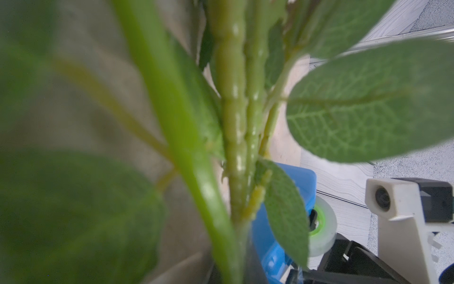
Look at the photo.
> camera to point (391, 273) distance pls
About 124 mm from the camera.
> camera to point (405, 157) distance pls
About 446 mm from the camera.
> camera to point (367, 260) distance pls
About 138 mm from the camera.
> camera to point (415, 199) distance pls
About 116 mm from the camera.
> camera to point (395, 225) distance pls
About 129 mm from the camera.
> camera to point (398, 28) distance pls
About 415 mm from the camera.
